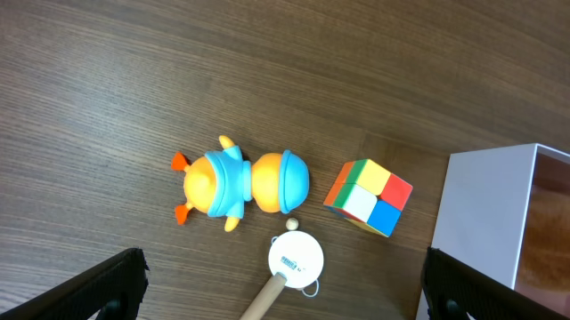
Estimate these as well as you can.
Find the distance between the surface at column 277, row 252 and the camera. A rough figure will do. Tell me briefly. The surface at column 277, row 252 sits about 26 cm away.
Which is the more faraway one, the surface at column 345, row 49 or the surface at column 526, row 180? Tell me briefly. The surface at column 345, row 49 is farther.
I want to know how far the surface at column 469, row 237 is from the camera. A rough figure will do. Tell me briefly. Maybe 26 cm.
Find the real distance, not the image one, between the surface at column 305, row 50 and the surface at column 277, row 252. A rough figure will do. Tell me briefly. Best guess: 20 cm.
Guess how far the surface at column 305, row 50 is from the lens. A rough figure will do. Tell me briefly. Roughly 30 cm.
How far is the surface at column 314, row 252 from me, looking through this camera? A rough figure will do. Tell me briefly. It's about 26 cm away.
For the log: distance between the surface at column 333, row 227 and the surface at column 345, row 49? A rough figure will do. Tell me briefly. Best guess: 19 cm.
